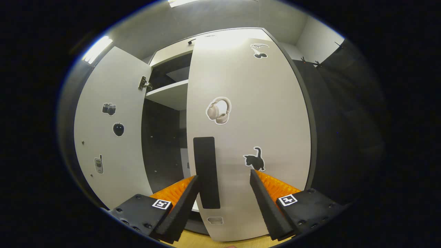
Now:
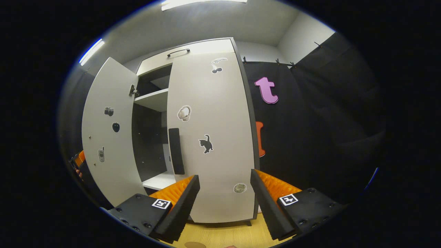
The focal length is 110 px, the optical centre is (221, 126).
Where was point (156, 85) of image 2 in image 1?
[173, 78]
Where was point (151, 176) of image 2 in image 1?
[164, 186]
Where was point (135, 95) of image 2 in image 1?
[146, 89]
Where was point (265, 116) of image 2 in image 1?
hidden
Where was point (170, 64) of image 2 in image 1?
[191, 51]
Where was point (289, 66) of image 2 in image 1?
[315, 65]
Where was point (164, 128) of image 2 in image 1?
[183, 130]
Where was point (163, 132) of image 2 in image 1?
[181, 135]
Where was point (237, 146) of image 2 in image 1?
[292, 162]
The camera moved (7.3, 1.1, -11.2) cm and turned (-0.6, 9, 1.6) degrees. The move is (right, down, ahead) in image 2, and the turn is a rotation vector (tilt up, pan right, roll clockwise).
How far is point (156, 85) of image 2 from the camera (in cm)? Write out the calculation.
Same point in image 1: (173, 78)
Lens distortion: too large to triangulate
Estimated depth ≈ 57.3 cm
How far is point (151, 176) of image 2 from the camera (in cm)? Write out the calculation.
Same point in image 1: (164, 186)
Lens distortion: too large to triangulate
Estimated depth ≈ 47.2 cm
